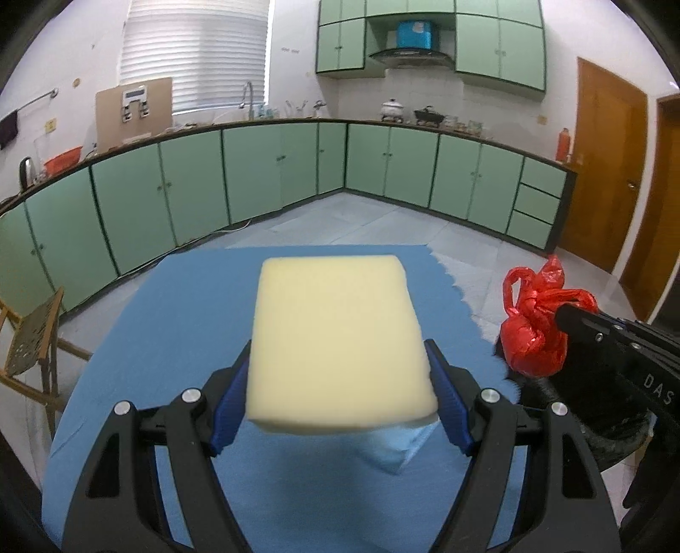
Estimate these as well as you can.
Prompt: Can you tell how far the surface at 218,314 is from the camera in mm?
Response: About 337 mm

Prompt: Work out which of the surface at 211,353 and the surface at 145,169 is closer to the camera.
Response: The surface at 211,353

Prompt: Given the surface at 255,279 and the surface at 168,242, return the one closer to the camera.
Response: The surface at 255,279

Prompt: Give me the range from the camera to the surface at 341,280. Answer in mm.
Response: About 126 mm

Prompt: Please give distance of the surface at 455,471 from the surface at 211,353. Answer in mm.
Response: About 293 mm

